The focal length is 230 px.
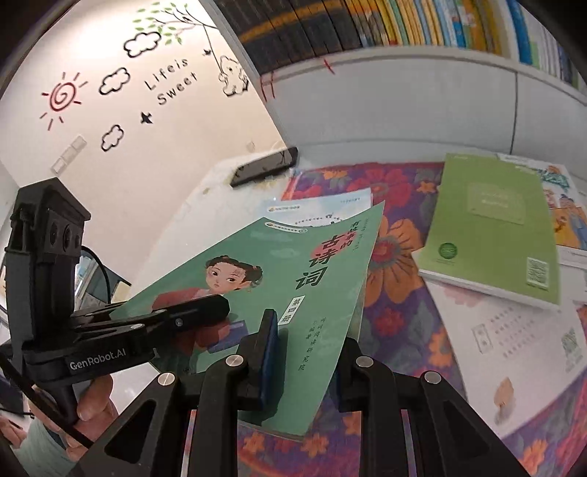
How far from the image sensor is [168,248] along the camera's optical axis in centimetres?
46.9

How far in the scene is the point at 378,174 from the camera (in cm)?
32.6

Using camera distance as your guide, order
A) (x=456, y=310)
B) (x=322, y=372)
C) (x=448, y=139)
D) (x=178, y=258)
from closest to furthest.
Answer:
1. (x=322, y=372)
2. (x=456, y=310)
3. (x=448, y=139)
4. (x=178, y=258)

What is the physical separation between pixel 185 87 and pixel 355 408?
1.73 metres

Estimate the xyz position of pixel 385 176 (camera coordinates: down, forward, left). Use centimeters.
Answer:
(-12.1, 31.6, -14.0)

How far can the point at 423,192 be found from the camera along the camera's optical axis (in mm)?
267

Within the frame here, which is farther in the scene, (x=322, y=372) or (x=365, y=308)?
(x=365, y=308)

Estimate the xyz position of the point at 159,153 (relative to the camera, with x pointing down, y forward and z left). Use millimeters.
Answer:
(-610, 1087, 812)

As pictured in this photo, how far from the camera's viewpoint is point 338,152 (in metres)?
0.41

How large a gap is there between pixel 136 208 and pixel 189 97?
2.721ft

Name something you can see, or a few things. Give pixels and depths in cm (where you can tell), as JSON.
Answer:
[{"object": "floral cloth", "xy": [396, 301], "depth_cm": 20.6}, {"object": "light green book", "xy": [491, 227]}]

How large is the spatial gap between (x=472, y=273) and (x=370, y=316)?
11.3 centimetres

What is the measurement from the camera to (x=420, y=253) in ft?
0.70

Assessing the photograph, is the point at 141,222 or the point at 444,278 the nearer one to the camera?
the point at 444,278

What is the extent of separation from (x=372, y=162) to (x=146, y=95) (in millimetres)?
1404

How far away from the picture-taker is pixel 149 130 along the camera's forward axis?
0.99m

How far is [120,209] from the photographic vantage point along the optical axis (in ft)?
3.15

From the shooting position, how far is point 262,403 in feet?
0.21
